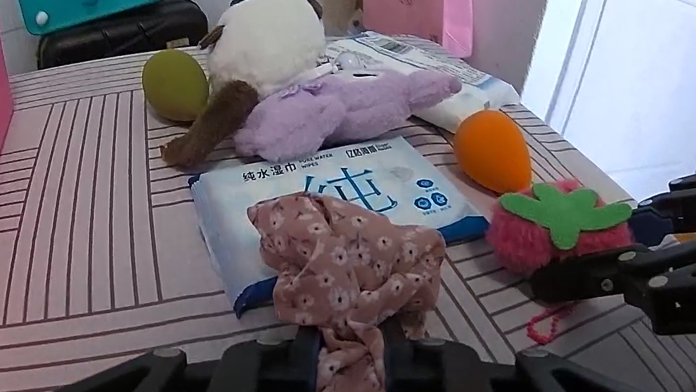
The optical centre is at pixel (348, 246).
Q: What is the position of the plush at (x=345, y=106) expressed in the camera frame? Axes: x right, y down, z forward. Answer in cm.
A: (-0.1, -5.3, 23.8)
